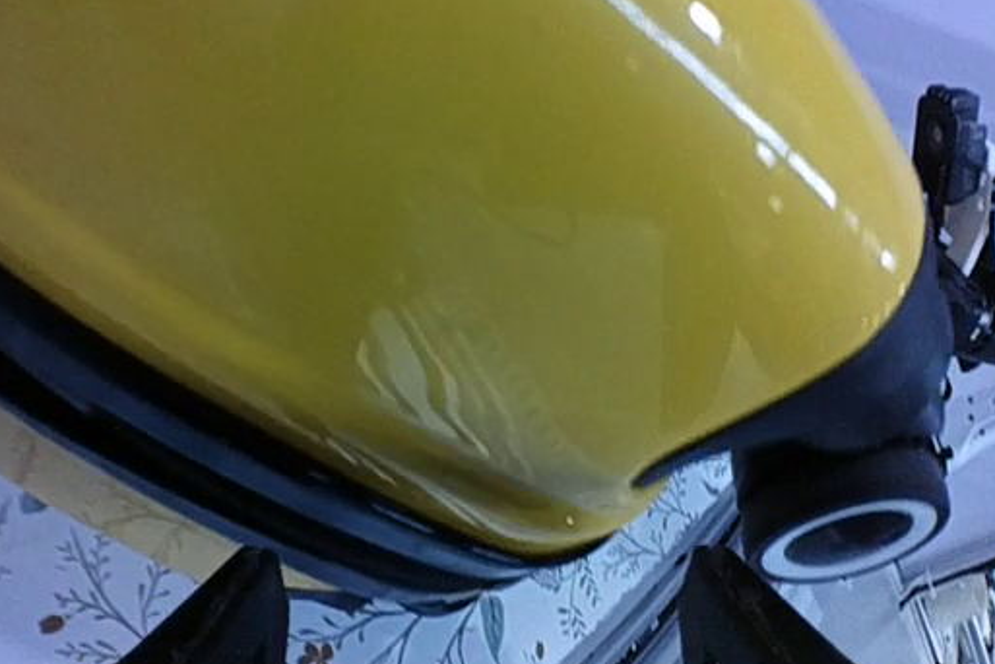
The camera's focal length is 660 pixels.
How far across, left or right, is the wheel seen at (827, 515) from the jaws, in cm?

7.6 right

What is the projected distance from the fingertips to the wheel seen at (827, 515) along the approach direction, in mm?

26

